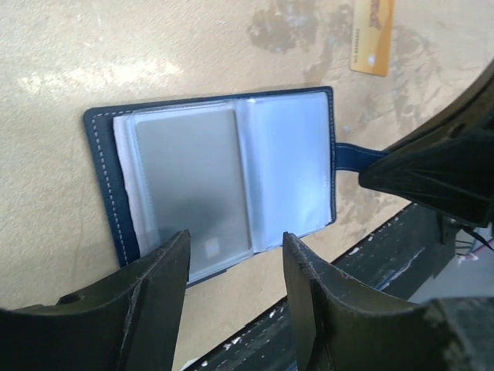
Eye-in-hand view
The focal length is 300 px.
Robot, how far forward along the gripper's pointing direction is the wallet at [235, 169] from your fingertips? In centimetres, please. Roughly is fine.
about 4 centimetres
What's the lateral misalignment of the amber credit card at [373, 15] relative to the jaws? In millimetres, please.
right: 107 millimetres
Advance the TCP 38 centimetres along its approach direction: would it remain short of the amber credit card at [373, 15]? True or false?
false
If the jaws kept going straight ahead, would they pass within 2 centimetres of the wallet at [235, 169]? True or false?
true
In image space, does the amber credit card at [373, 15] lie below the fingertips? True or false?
false
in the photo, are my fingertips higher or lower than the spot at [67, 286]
higher
